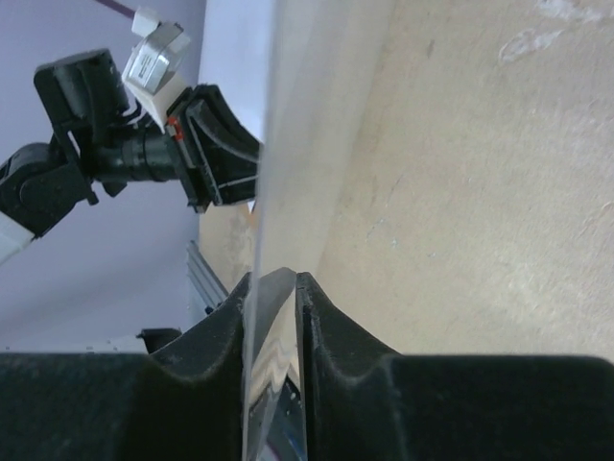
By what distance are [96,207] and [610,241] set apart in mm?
721

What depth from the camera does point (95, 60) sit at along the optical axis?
34.1cm

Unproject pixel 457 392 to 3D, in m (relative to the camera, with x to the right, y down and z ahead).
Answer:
(0.012, 0.013, 0.033)

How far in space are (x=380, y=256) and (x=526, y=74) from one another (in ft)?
0.536

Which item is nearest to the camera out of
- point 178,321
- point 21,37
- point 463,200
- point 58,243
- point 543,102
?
point 543,102

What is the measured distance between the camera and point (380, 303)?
34.5 centimetres

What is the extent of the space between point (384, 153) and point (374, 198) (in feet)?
0.121

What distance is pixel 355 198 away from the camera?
36.0 cm

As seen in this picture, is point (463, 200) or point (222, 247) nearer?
point (463, 200)

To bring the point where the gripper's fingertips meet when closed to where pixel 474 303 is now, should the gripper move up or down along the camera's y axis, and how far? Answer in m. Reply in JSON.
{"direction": "down", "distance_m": 0.028}

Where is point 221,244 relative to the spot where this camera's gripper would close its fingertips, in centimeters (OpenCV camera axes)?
(-12.8, 0.5, 51.6)

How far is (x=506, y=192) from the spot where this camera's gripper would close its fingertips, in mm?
159

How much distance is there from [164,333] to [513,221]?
45.4cm

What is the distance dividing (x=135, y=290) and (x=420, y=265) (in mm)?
662

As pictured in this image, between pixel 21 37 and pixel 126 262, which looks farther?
pixel 126 262

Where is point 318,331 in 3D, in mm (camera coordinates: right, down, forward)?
(2, 22, 90)

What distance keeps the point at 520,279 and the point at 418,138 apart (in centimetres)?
11.4

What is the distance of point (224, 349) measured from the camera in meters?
0.078

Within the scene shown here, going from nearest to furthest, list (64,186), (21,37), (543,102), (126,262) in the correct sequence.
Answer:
(543,102) → (64,186) → (21,37) → (126,262)

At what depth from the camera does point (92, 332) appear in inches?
31.21

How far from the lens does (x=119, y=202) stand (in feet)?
2.370

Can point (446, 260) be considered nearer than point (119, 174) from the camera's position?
Yes

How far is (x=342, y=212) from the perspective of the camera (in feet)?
1.237

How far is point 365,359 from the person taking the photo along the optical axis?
7.4 cm

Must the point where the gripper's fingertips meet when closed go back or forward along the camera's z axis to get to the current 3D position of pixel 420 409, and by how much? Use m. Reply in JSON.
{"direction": "back", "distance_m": 0.117}

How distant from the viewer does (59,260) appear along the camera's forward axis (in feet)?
2.324

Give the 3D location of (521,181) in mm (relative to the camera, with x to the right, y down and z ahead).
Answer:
(116, -27, 234)
